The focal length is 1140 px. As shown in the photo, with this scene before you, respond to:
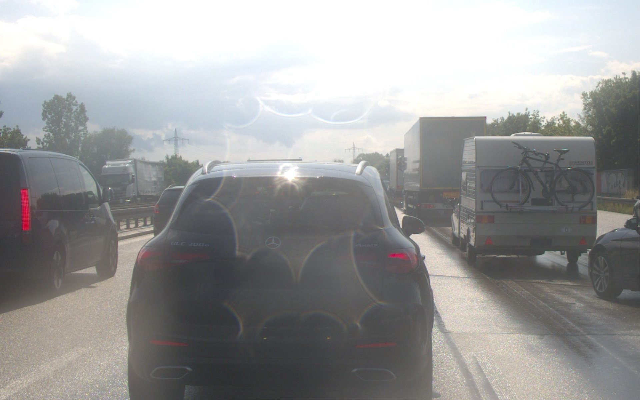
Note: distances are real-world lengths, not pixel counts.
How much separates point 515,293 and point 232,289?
14.6 m

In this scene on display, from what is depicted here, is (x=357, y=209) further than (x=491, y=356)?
No

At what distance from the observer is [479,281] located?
18.0 metres

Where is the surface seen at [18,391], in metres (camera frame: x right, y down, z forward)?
(-2.17, 1.41, 8.28)

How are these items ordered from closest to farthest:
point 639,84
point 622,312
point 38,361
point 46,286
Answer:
1. point 38,361
2. point 622,312
3. point 46,286
4. point 639,84

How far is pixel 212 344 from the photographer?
627 centimetres

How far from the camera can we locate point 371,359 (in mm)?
6278

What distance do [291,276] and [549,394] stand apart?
2908 mm

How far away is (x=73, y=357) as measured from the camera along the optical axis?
983 cm

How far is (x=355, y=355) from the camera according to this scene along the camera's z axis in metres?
6.20

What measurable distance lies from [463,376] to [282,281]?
327cm

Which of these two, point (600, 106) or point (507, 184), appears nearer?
point (507, 184)

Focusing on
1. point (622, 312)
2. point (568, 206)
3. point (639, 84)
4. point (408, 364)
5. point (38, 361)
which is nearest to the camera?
point (408, 364)

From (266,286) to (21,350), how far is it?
15.0 ft

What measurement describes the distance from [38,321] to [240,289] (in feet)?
21.6

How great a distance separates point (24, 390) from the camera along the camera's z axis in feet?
27.2

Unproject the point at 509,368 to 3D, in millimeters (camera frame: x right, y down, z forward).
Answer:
(1589, 1418, 9455)

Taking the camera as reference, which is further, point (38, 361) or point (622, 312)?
point (622, 312)

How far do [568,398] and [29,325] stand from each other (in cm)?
629

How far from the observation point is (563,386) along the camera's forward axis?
857 cm

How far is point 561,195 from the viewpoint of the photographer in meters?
19.7

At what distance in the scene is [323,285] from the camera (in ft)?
20.8

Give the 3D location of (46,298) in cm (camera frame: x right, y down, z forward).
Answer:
(-351, 132, 1478)
